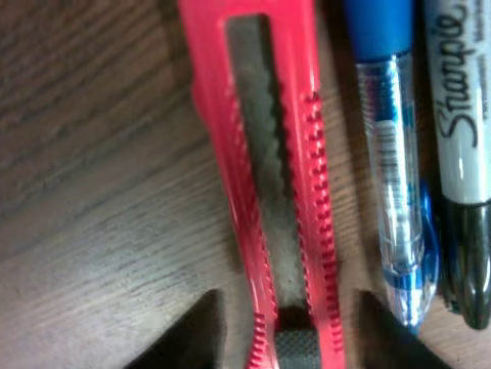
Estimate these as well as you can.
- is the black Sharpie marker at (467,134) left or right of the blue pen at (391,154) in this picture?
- right
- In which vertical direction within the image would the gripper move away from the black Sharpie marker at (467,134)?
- down
